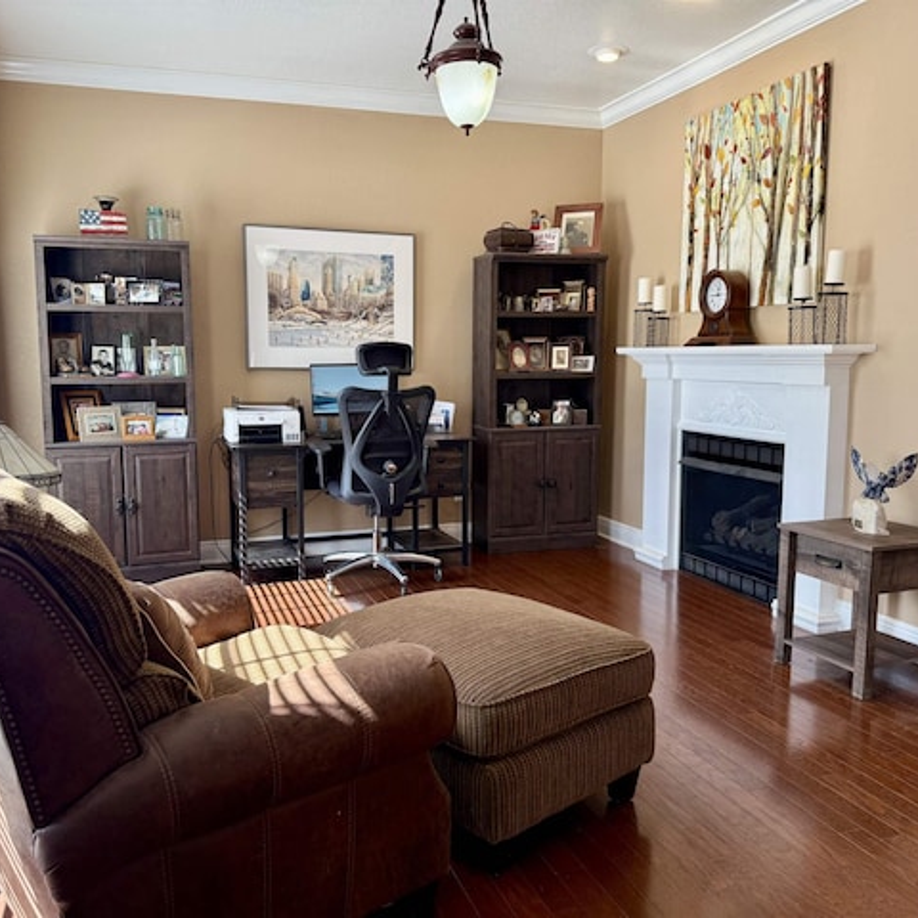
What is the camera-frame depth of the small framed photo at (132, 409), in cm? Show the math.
Edges: (114, 406), (156, 406)
Physical size across the line of sight ≈ 23.1 cm
Size in the image = 156 − 114 = 42 px
Focal length ≈ 830 px
Depth = focal length × physical size / size in the image = 830 × 23.1 / 42 = 456.5 cm
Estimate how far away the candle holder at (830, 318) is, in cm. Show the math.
Edges: (833, 284), (831, 345)
Physical size across the line of sight ≈ 26.4 cm
Size in the image = √((833 − 831)² + (345 − 284)²) = 61 px
Depth = focal length × physical size / size in the image = 830 × 26.4 / 61 = 359.2 cm
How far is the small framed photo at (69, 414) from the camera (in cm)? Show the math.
Edges: (76, 388), (76, 440)
Physical size across the line of sight ≈ 28.3 cm
Size in the image = 440 − 388 = 52 px
Depth = focal length × physical size / size in the image = 830 × 28.3 / 52 = 451.7 cm
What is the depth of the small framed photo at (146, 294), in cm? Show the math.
Edges: (126, 292), (162, 292)
Physical size across the line of sight ≈ 19.2 cm
Size in the image = 162 − 126 = 36 px
Depth = focal length × physical size / size in the image = 830 × 19.2 / 36 = 442.7 cm
